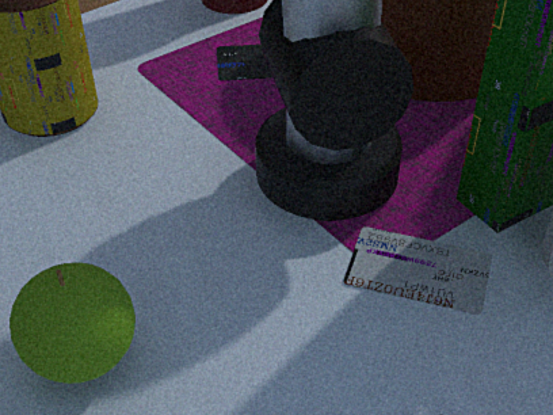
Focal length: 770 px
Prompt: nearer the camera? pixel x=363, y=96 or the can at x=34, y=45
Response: Pixel x=363, y=96.

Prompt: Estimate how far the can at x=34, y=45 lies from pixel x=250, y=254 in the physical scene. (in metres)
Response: Approximately 0.210 m.

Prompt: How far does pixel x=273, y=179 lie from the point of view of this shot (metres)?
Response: Approximately 0.514 m.

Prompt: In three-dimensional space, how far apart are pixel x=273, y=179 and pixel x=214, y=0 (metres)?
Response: Approximately 0.283 m.

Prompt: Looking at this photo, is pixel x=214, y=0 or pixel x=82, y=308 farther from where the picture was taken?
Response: Pixel x=214, y=0.

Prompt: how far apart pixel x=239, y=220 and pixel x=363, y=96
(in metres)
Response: Approximately 0.123 m.

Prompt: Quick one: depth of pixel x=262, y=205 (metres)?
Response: Approximately 0.533 m.

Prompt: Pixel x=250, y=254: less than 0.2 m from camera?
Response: No.

